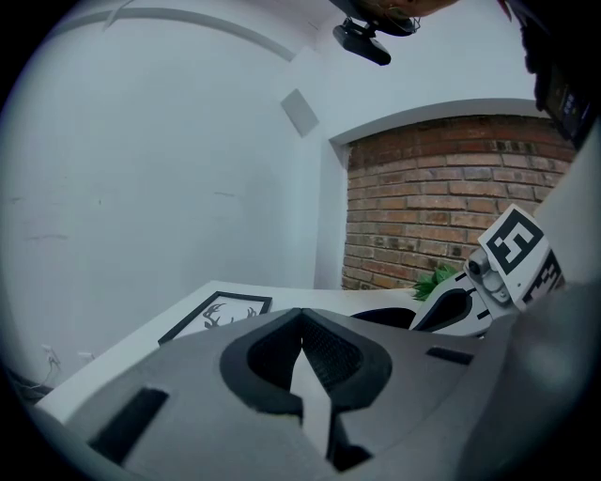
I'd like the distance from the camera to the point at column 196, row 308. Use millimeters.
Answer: The point at column 196, row 308 sits about 249 mm away.
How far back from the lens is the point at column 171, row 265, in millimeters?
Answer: The point at column 171, row 265 sits about 395 mm away.
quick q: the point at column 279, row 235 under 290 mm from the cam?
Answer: no
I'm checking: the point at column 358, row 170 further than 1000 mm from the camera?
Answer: no
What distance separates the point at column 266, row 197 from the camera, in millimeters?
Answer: About 620 mm.
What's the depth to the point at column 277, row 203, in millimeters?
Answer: Close to 660 mm.
